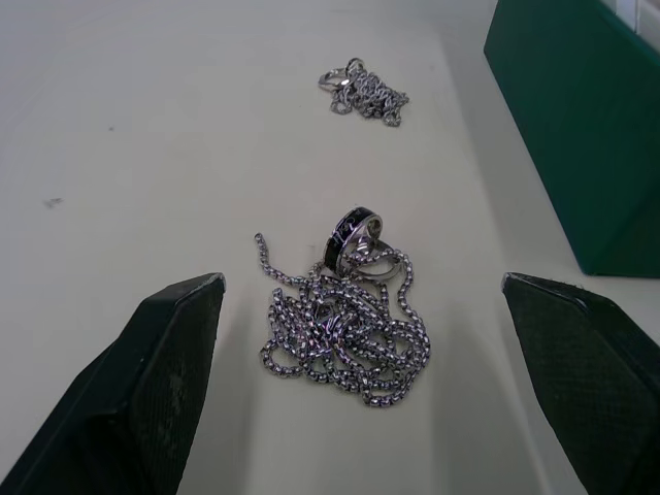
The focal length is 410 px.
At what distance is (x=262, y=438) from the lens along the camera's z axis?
9.6 centimetres

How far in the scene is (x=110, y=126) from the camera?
184 mm

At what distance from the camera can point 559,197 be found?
14.6 centimetres

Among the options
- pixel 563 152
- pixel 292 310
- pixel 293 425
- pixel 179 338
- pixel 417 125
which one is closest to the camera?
pixel 179 338

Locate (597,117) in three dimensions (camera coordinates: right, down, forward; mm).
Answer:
(83, -40, 125)

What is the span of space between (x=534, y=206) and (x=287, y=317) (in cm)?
10.1

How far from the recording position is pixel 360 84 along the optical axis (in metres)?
0.20

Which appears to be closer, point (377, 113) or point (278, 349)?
point (278, 349)

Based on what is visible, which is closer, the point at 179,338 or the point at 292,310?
the point at 179,338

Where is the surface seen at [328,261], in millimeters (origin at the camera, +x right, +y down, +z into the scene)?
(0, 4, 119)

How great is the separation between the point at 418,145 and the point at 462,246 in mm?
61

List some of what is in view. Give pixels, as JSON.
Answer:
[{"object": "chain", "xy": [340, 330]}, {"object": "dark-banded ring", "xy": [353, 233]}]

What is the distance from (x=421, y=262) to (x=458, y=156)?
2.53 inches

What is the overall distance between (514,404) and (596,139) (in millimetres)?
85

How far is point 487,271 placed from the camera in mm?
130

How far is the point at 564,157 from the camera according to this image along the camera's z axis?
144 mm

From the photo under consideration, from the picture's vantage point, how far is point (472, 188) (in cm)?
15.9

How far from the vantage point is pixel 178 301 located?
0.07m
